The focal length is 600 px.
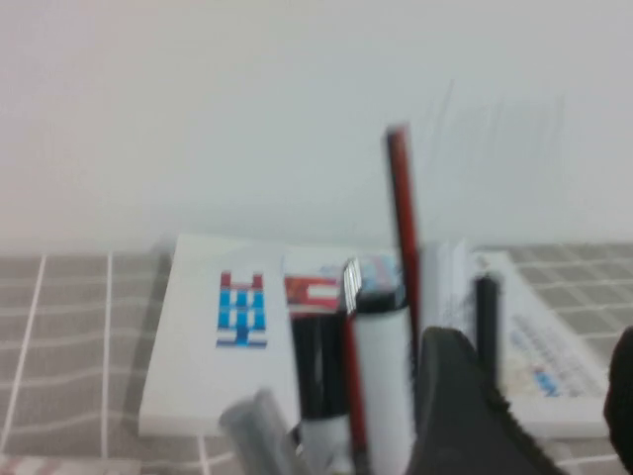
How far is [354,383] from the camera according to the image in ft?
0.575

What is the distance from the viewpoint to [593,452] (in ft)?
1.147

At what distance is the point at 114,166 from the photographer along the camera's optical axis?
0.461 metres

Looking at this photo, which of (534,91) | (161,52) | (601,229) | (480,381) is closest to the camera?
(480,381)

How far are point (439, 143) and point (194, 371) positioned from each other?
27.6 centimetres

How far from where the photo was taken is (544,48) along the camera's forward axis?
480 millimetres

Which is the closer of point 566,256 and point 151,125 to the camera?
point 151,125

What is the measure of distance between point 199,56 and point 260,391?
0.782ft

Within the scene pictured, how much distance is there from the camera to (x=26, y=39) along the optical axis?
39.5 cm

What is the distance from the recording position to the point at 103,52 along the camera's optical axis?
0.414 m

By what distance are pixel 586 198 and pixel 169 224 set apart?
0.379 m

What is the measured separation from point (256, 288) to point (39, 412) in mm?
181

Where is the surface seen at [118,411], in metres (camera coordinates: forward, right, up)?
(0.349, -0.111, -0.096)

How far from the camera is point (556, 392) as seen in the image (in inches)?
15.51

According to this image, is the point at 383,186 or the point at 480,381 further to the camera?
the point at 383,186

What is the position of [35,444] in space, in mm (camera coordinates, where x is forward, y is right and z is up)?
(320, -146, -106)

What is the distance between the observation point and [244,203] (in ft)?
1.639

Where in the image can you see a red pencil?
(401, 219)
